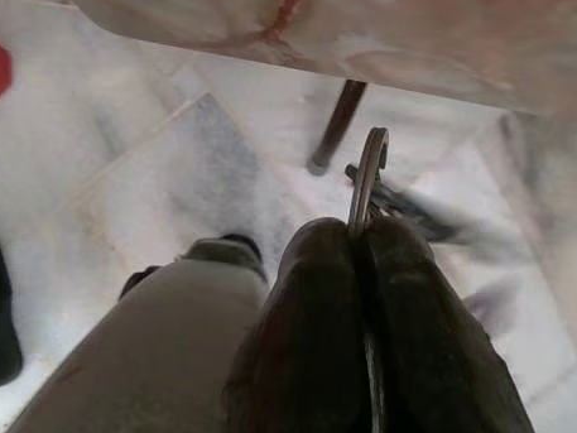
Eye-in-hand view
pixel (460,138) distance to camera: 64 centimeters
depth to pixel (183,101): 64 centimeters
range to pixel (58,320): 64 centimeters
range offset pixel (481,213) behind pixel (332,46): 31 centimeters
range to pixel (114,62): 64 centimeters
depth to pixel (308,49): 35 centimeters
